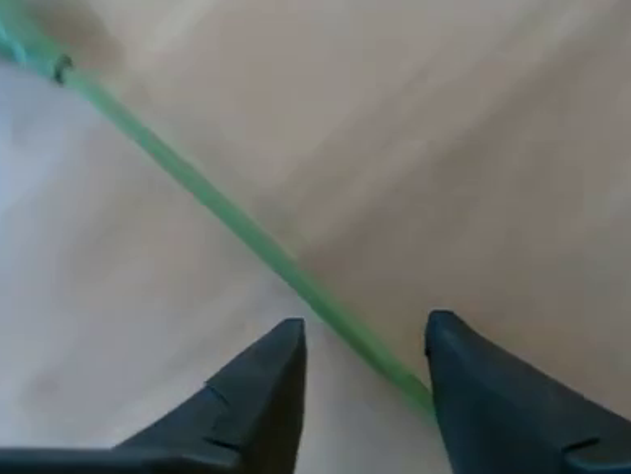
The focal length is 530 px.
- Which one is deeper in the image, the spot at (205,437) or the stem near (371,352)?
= stem near (371,352)
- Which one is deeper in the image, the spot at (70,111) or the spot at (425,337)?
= spot at (70,111)
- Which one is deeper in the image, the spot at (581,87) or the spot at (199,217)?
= spot at (199,217)
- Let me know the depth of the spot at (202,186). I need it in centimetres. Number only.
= 10.6
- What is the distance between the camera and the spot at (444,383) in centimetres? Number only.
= 9.0
